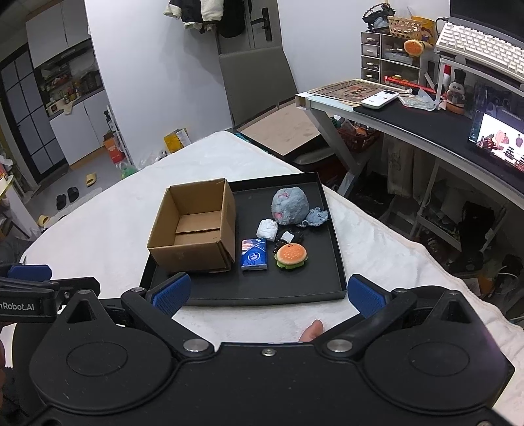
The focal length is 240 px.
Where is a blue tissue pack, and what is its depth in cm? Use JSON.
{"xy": [254, 254], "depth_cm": 47.7}
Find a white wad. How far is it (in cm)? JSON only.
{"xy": [268, 229], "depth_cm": 51.1}
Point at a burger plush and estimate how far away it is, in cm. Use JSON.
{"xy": [290, 256], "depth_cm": 45.4}
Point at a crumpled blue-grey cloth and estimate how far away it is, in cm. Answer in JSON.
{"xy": [317, 217], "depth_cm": 52.0}
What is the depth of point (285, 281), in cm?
44.8
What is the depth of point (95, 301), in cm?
7.0
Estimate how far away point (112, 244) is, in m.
0.582
